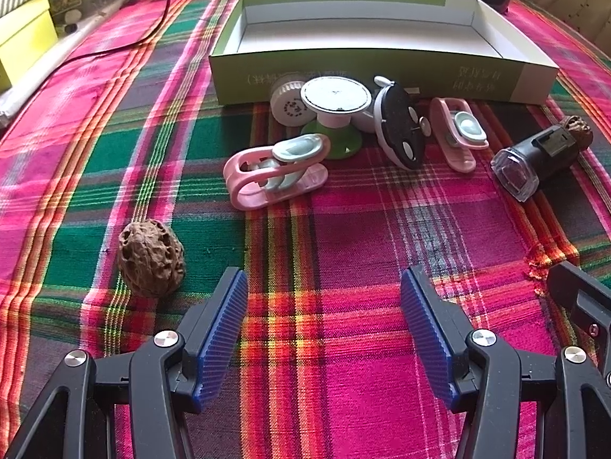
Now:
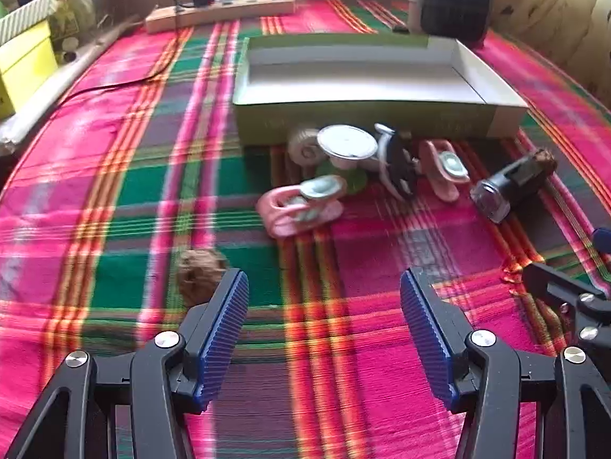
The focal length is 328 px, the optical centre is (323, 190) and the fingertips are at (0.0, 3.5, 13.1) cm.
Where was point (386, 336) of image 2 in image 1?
[367, 344]
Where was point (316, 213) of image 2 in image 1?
[293, 180]
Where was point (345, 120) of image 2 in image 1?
[340, 72]
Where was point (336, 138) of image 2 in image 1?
[323, 90]
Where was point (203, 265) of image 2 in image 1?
[143, 240]
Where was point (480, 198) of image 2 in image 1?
[503, 170]
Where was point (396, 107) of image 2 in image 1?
[402, 58]
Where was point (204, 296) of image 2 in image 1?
[145, 279]
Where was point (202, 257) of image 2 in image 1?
[146, 231]
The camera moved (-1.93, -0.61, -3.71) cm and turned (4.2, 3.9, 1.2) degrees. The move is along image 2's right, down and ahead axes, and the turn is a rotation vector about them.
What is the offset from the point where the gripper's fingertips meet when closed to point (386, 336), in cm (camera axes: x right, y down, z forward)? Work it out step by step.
Match in image 1: (367, 344)
Lens distortion: significant, but it mostly cancels in the depth
With the camera's turn undone = (367, 344) rotated by (-4.2, -3.9, -1.2) degrees = (349, 372)
Parallax in x = 349 - 386 = -37 px
Pixels from centre = 349 - 323 = 26 px
Depth = (focal length * move right - pixels from centre * move ahead) / parallax = (328 * (-1.93) - 26 * (-3.71)) / (-37) = (-633.04 - (-96.46)) / (-37) = -536.58 / (-37) = 14.5 cm
Right of the camera: about 3.1 cm
Down from the camera: about 7.0 cm
From the fingertips = (right, down, depth) - fingertips = (3.1, 7.0, 14.5) - (0.0, 3.5, 13.1) = (3.1, 3.5, 1.4) cm
Between the fingers? no
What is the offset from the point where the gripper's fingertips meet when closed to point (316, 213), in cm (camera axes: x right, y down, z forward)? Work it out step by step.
Match in image 1: (293, 180)
Lens distortion: small
With the camera's turn undone = (293, 180) rotated by (-4.2, -3.9, -1.2) degrees = (270, 205)
Parallax in x = 270 - 316 = -46 px
Pixels from centre = 270 - 323 = -53 px
Depth = (focal length * move right - pixels from centre * move ahead) / parallax = (328 * (-1.93) - (-53) * (-3.71)) / (-46) = (-633.04 - 196.63) / (-46) = -829.67 / (-46) = 18.0 cm
Right of the camera = (x - centre x) * depth / focal length = (316 - 323) * 18.0 / 328 = -0.4 cm
Down from the camera = (y - centre y) * depth / focal length = (213 - 190) * 18.0 / 328 = 1.3 cm
From the fingertips = (right, down, depth) - fingertips = (-0.4, 1.3, 18.0) - (0.0, 3.5, 13.1) = (-0.4, -2.2, 4.9) cm
Between the fingers? no
